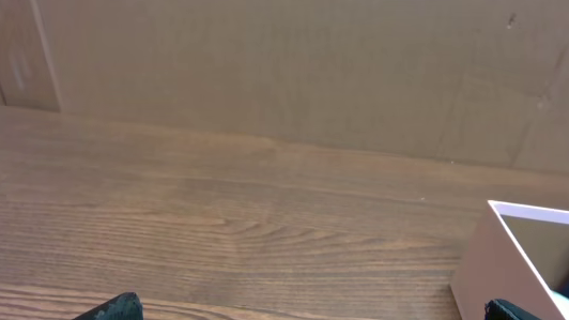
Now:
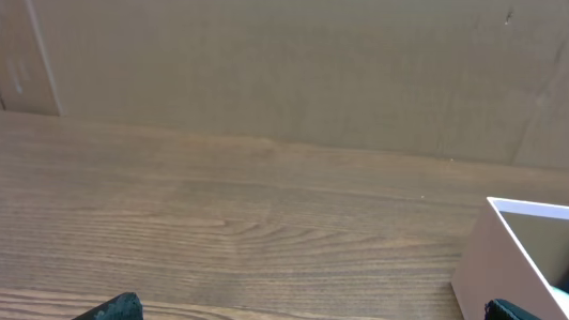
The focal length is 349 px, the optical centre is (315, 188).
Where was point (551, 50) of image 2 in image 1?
[553, 55]
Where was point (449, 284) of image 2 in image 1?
[448, 286]
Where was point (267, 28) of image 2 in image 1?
[271, 27]
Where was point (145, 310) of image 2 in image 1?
[145, 308]
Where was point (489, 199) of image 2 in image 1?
[490, 203]
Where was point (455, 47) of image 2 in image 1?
[457, 50]
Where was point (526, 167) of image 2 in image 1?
[527, 171]
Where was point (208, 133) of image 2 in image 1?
[209, 131]
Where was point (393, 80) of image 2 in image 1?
[395, 82]
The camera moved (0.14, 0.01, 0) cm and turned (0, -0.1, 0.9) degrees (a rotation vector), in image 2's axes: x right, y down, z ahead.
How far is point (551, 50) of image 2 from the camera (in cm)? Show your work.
In image 1: (553, 55)
Lens distortion: small
With the camera's turn undone = (553, 55) rotated by (0, 0.1, -0.9) degrees = (552, 51)
Parallax in x = 552 − 551 = 1 px, too small to triangulate
Depth ≈ 53.1 cm
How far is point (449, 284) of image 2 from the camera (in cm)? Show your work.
In image 1: (448, 286)
Lens distortion: small
With the camera's turn undone = (448, 286) rotated by (0, 0.1, -0.9) degrees = (450, 284)
Parallax in x = 450 − 449 = 1 px, too small to triangulate
Depth ≈ 34.9 cm
